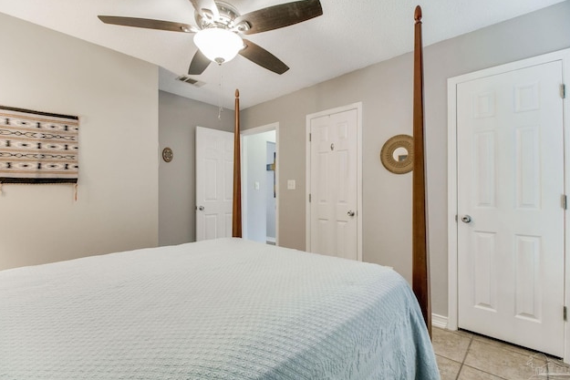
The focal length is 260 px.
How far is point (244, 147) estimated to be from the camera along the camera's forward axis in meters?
4.39

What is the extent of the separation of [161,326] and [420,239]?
3.44 ft

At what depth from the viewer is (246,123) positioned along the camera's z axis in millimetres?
4093

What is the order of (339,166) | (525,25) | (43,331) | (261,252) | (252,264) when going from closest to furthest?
(43,331), (252,264), (261,252), (525,25), (339,166)

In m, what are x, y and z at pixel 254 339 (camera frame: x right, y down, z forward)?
(-0.08, 0.38, 0.65)

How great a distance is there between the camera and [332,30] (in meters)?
2.10

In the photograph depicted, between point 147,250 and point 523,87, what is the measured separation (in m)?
2.84

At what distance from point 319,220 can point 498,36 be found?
2.30 metres

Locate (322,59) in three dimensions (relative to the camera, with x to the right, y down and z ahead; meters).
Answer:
(0.37, -1.30, 2.58)

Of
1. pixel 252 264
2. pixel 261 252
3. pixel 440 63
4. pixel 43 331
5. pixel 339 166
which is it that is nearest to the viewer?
pixel 43 331

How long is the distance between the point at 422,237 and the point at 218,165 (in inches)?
126

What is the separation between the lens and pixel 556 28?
5.85 feet

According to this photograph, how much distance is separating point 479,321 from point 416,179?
171 cm

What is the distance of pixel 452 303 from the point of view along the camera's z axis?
7.13 feet

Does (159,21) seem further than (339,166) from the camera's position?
No

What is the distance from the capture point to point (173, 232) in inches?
135

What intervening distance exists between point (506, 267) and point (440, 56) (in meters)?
1.81

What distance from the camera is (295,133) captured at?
3413 mm

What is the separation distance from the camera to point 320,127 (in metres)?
3.15

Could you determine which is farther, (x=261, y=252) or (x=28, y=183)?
(x=28, y=183)

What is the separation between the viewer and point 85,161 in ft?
7.46

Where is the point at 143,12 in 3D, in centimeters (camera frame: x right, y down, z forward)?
(-103, -129, 188)
